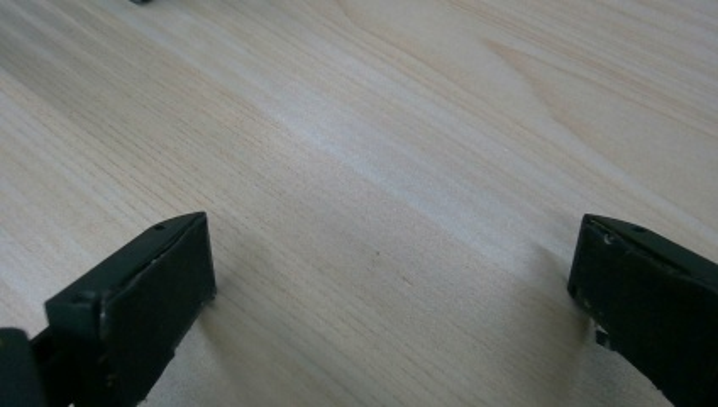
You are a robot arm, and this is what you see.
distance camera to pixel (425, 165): 11.3 centimeters.
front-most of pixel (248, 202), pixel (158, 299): Pixel (158, 299).
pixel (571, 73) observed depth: 12.7 centimeters.
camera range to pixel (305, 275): 9.9 centimeters.
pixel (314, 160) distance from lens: 11.3 centimeters.
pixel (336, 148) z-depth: 11.5 centimeters.
